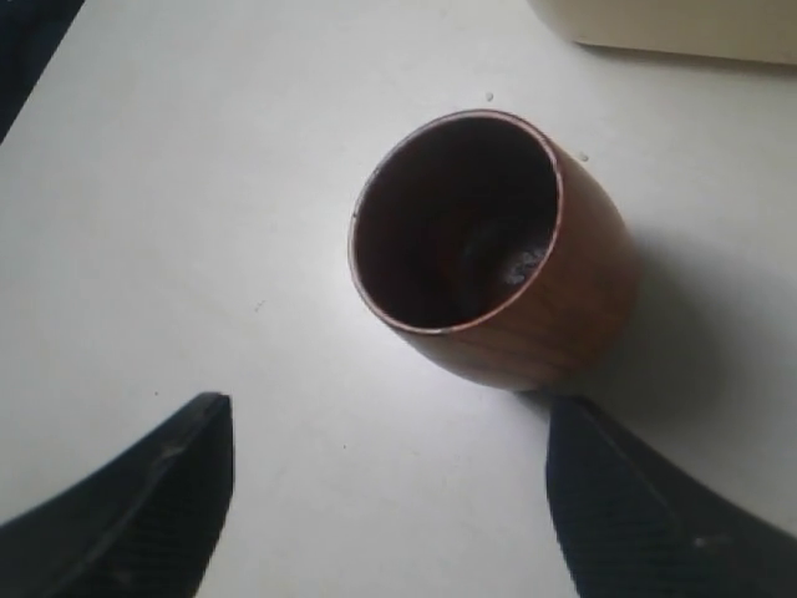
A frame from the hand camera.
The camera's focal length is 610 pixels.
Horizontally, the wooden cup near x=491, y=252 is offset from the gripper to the right.
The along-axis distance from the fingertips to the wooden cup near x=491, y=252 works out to four inches.
